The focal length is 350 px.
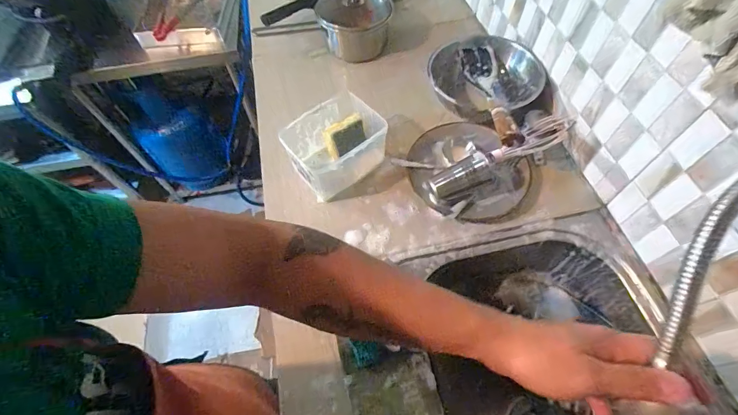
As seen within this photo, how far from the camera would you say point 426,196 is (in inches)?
25.18

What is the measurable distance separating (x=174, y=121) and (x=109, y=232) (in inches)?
47.98

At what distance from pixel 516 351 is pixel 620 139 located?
0.45 m

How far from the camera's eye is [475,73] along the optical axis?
74.6 cm

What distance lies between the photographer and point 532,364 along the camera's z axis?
0.915 feet

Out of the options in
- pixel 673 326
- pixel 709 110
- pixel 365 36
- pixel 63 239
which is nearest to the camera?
pixel 63 239

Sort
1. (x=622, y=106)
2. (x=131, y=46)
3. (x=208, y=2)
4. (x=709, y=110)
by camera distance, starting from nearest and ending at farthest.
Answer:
(x=709, y=110) → (x=622, y=106) → (x=131, y=46) → (x=208, y=2)

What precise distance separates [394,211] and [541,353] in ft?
1.26

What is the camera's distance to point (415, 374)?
1.635 ft

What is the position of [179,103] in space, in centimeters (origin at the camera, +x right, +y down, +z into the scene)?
(-65.7, -36.2, 123.0)

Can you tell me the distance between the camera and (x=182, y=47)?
1.05m

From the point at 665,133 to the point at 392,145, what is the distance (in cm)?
43.2

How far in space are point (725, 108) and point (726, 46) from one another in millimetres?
81

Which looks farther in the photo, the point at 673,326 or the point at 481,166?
the point at 481,166

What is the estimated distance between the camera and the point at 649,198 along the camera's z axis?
52.7 cm

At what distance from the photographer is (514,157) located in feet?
2.16

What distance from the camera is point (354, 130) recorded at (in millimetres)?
653

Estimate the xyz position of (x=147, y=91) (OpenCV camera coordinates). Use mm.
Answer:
(-735, -385, 1176)

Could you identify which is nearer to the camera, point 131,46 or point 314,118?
point 314,118

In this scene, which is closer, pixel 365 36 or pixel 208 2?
pixel 365 36

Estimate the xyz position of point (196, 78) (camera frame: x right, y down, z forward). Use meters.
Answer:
(-0.556, -0.415, 1.145)

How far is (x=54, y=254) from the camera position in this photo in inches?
9.04

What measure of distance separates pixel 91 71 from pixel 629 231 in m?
1.39
